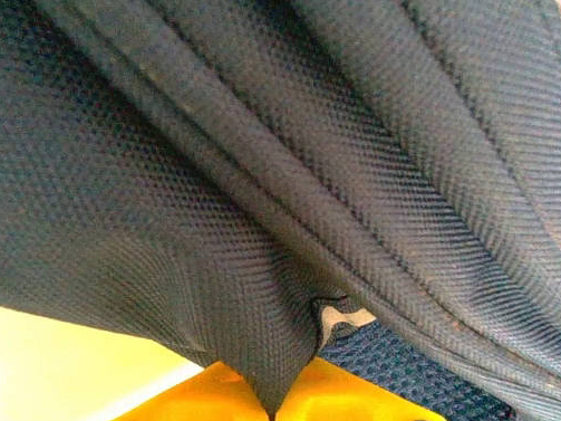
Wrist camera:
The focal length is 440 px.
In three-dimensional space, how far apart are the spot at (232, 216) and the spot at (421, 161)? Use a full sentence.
The actual distance between the spot at (232, 216) and the spot at (421, 161) is close to 0.030 metres.
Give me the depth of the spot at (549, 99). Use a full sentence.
The camera sees the spot at (549, 99) at a depth of 0.074 metres.
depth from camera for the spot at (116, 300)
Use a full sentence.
The spot at (116, 300) appears at a camera distance of 0.072 metres.
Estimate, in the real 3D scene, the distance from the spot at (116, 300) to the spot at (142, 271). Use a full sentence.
The Euclidean distance from the spot at (116, 300) to the spot at (142, 271) measures 0.009 metres.
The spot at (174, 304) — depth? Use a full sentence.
Along the camera's viewing axis, the spot at (174, 304) is 0.072 metres out.
